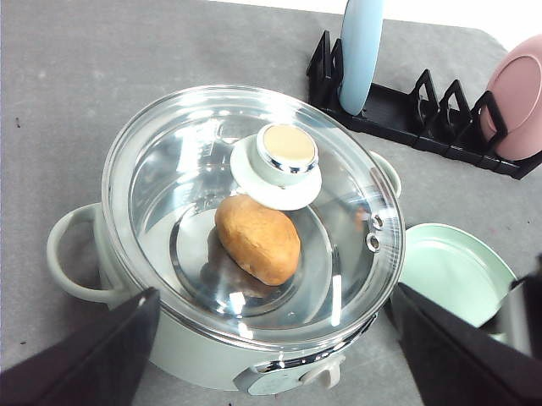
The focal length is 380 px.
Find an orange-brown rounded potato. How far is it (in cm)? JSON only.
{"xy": [257, 234], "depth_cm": 33.4}
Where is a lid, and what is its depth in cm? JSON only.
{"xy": [168, 177], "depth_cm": 35.8}
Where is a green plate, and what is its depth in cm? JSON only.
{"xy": [450, 266], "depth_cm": 52.2}
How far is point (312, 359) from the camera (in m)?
0.262
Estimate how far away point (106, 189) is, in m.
0.269
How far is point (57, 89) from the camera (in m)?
0.489
